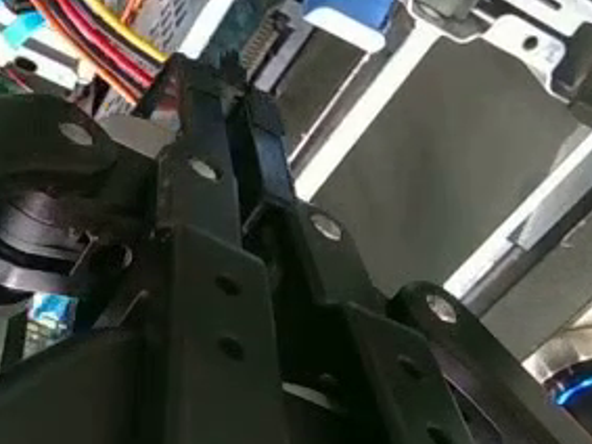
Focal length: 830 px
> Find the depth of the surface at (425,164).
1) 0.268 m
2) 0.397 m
1
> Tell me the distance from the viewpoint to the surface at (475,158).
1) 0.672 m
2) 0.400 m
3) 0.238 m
3
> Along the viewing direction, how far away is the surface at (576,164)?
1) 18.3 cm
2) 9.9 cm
1
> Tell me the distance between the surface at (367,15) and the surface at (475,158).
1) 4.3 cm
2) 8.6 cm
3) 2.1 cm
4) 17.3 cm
2
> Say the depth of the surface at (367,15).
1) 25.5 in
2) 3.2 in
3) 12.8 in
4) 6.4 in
4
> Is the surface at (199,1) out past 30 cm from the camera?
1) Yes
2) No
2
